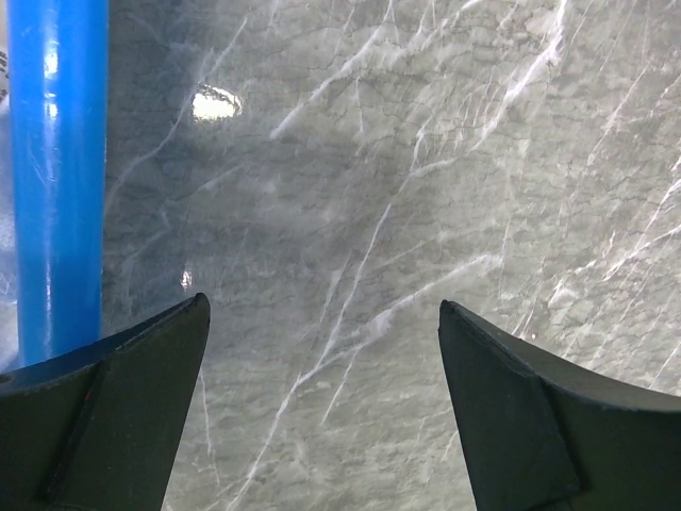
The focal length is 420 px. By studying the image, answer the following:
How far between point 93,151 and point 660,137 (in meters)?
0.341

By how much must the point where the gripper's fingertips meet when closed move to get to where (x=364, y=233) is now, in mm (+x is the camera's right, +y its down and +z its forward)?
(21, -32, 100)

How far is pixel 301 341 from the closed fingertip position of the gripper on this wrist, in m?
0.115

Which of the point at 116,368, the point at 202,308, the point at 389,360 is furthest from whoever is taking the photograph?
the point at 389,360

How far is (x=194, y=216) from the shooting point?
22.3 centimetres

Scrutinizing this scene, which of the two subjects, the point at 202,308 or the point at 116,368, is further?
the point at 202,308

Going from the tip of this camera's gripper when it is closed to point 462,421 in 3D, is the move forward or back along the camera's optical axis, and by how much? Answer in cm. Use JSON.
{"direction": "back", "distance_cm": 2.7}

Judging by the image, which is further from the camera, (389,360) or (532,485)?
(389,360)

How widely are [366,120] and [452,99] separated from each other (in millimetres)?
54

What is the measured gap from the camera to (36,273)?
0.322 ft

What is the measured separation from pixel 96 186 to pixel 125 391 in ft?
0.160

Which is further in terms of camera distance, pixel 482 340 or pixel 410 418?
pixel 410 418

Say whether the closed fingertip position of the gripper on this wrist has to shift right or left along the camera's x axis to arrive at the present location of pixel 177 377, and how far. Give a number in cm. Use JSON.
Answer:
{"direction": "left", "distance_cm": 4.2}

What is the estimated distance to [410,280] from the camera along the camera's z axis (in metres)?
0.265

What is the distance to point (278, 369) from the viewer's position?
259 millimetres

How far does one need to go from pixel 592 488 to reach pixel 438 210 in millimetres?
206

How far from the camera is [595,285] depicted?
304 mm

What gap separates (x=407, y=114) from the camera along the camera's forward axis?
0.237 metres

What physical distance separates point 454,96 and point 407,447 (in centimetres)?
24.0

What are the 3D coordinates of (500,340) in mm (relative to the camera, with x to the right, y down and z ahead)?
(41, 21, 104)

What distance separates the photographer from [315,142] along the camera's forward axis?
22.8 cm

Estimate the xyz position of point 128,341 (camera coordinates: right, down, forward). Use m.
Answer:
(-0.051, 0.020, 0.100)

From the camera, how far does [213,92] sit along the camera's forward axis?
0.209 meters

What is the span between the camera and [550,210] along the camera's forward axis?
0.910ft

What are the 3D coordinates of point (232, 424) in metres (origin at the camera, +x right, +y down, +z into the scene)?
(-0.067, 0.105, 0.262)

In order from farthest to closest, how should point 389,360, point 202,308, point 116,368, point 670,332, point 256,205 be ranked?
point 670,332
point 389,360
point 256,205
point 202,308
point 116,368

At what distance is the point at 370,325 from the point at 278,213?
9.3 cm
